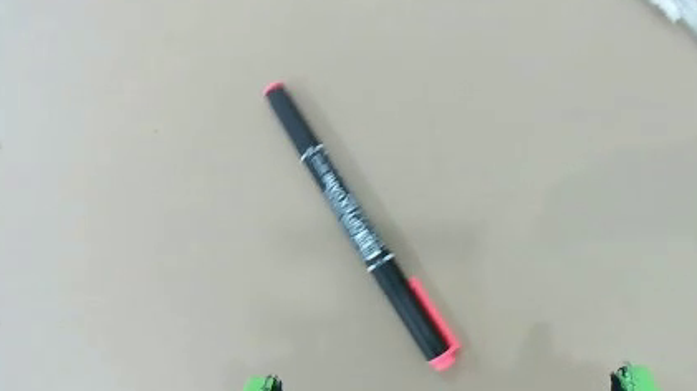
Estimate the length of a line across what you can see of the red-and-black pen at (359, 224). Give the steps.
True span ≈ 13.4 cm
Opposite edges: (268, 85), (451, 365)
Span in the image = √((451 - 268)² + (365 - 85)²) = 334 px
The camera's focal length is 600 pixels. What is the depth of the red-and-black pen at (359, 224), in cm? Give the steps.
Depth = focal length · true span / span in the image = 600 · 13.4 / 334 = 24.1 cm
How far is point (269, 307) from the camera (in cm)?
24.3
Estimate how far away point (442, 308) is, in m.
0.235
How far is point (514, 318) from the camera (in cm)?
23.2
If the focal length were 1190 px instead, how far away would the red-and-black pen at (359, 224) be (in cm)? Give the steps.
Depth = focal length · true span / span in the image = 1190 · 13.4 / 334 = 47.7 cm
